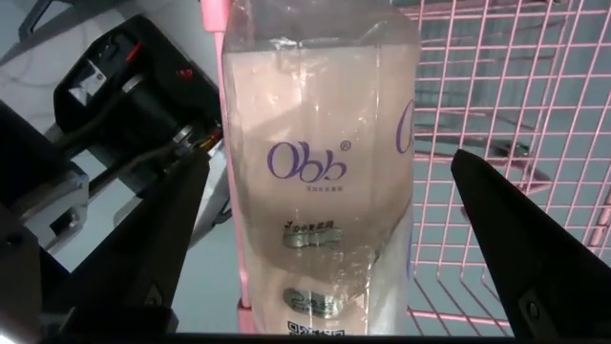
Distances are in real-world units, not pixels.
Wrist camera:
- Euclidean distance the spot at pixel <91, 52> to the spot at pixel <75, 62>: 2.0 inches
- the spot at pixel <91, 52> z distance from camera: 25.4 inches
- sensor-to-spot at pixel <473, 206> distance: 4.8 inches
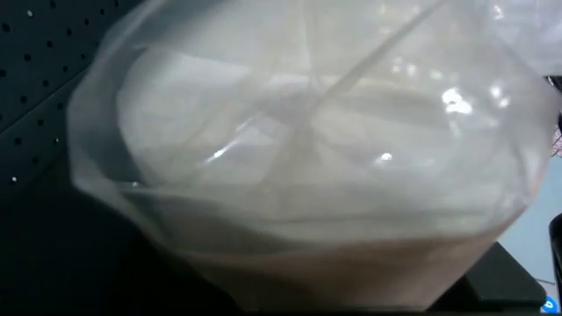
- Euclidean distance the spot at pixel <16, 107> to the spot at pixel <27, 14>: 3.3 inches
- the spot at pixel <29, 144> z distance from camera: 10.8 inches
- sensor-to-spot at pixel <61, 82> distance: 11.6 inches
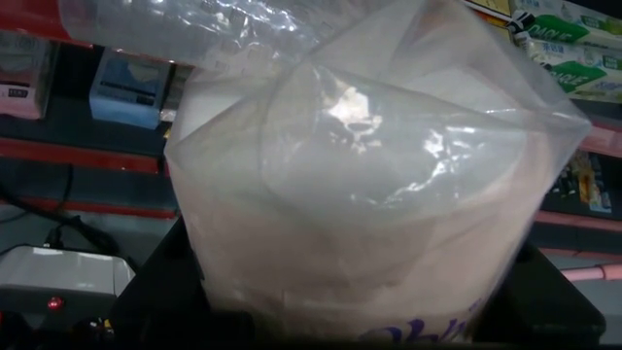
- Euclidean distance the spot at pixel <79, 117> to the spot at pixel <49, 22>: 16.6 inches
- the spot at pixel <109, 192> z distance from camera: 36.6 inches
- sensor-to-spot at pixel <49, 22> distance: 10.0 inches
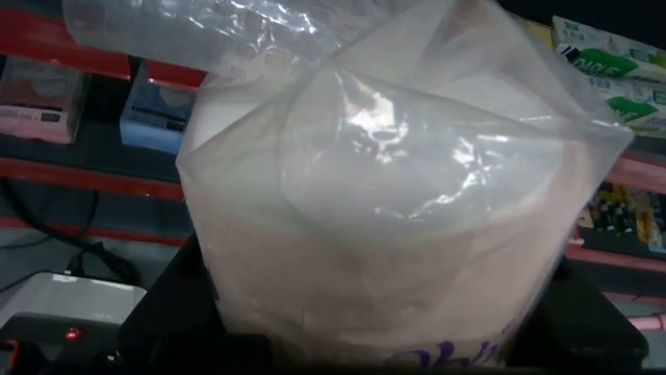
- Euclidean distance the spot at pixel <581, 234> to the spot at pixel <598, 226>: 2.2 inches
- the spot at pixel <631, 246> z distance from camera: 33.1 inches
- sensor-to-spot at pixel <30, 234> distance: 36.8 inches
